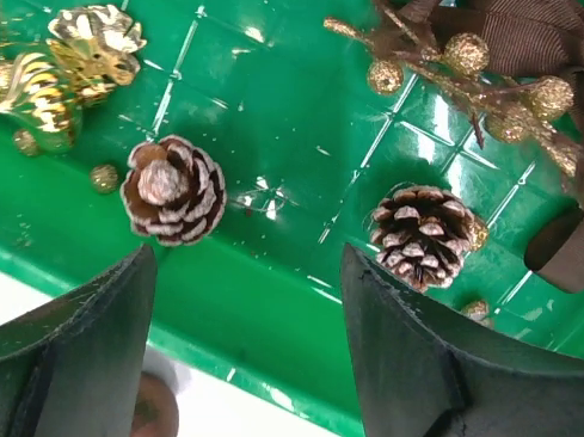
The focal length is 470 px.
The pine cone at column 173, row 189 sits 3.6 centimetres from the gripper's fingertips.
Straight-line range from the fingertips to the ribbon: 11.7 centimetres.
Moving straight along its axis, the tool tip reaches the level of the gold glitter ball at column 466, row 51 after 4.3 centimetres.
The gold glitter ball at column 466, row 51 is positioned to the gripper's right.
